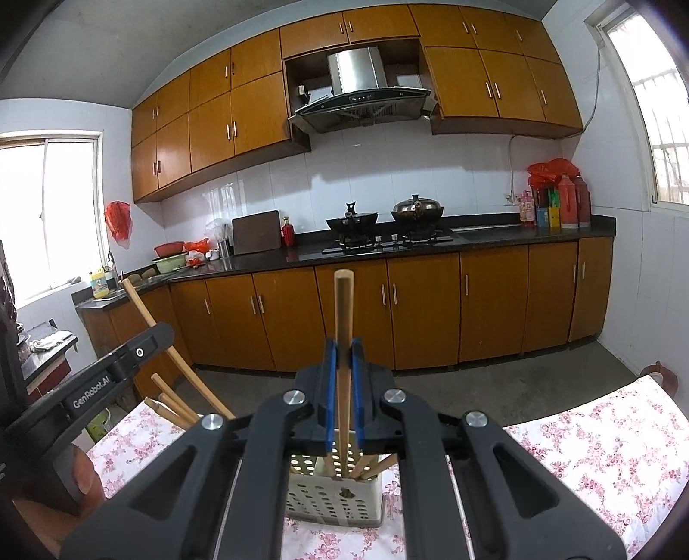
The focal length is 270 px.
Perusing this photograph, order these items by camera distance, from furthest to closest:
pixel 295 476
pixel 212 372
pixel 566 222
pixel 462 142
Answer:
1. pixel 212 372
2. pixel 462 142
3. pixel 566 222
4. pixel 295 476

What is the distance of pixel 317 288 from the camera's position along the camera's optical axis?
142.3 centimetres

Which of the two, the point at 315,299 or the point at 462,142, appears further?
the point at 462,142

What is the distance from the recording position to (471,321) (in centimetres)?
132.4

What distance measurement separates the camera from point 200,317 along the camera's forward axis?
5.366ft

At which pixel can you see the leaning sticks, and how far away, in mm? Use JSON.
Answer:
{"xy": [385, 464], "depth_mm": 163}

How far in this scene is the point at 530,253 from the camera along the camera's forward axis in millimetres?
1161

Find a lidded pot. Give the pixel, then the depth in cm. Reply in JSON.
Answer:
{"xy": [417, 210], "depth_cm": 141.4}

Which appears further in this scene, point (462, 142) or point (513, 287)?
point (462, 142)

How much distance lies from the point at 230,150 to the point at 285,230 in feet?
2.341

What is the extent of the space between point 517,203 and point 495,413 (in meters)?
1.457

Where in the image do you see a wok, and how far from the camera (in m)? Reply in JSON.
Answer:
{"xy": [351, 222], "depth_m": 1.455}

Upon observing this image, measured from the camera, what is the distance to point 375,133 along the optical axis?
1670 mm

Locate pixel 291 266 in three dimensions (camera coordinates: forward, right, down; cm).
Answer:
(141.6, -27.9, -7.9)

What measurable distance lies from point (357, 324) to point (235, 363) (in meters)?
0.938

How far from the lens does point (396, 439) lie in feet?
0.223

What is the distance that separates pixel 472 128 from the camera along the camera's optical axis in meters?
1.410

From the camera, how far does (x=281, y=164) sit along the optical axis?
6.060ft

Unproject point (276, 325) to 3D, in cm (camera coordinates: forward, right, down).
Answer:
(153.5, -40.1, 26.2)

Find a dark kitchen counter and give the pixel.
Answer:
(495,235)

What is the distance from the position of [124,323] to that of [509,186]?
108.85 inches
